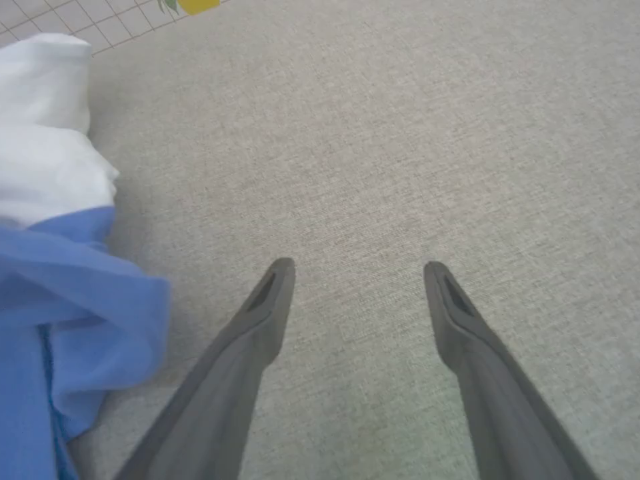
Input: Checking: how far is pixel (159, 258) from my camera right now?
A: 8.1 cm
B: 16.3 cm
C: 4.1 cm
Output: B: 16.3 cm
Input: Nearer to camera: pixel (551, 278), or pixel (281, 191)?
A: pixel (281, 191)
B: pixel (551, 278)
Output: B: pixel (551, 278)
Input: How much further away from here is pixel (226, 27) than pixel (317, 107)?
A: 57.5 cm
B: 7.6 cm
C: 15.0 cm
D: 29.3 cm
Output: B: 7.6 cm
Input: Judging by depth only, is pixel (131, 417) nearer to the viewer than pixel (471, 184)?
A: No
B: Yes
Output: B: Yes
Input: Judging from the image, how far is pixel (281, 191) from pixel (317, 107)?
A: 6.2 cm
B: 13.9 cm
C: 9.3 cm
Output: A: 6.2 cm
